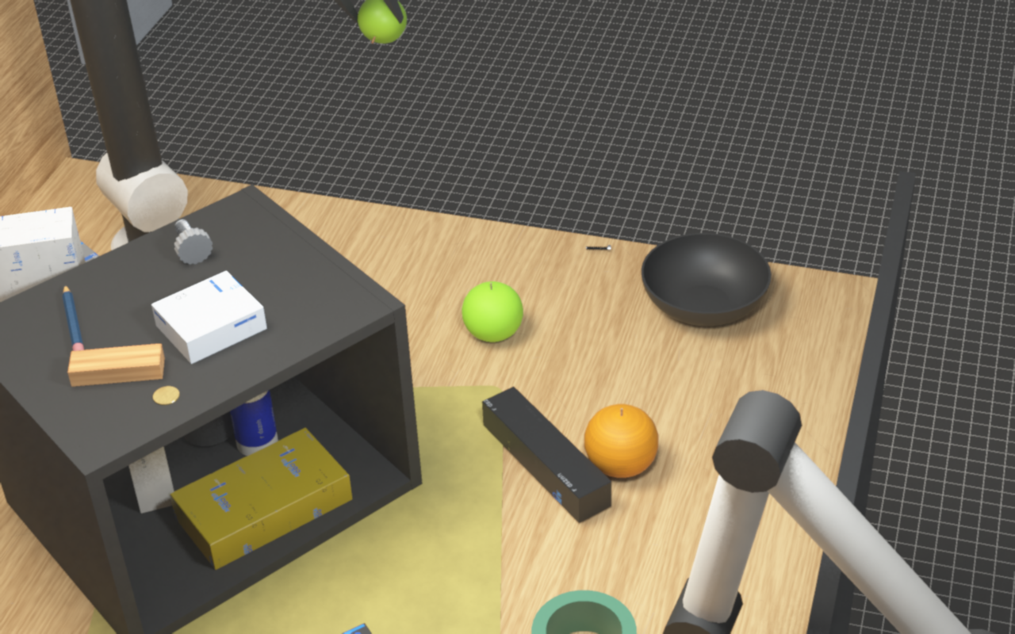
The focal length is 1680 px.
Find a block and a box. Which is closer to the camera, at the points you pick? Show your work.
Block: pixel (116, 364), depth ≈ 163.5 cm
Box: pixel (261, 498), depth ≈ 180.7 cm
Compare the depths: 163.5 < 180.7
Closer: block
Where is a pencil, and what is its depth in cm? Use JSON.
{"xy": [72, 320], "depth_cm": 170.7}
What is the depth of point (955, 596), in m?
2.77
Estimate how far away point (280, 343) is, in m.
1.68
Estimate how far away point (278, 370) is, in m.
1.65
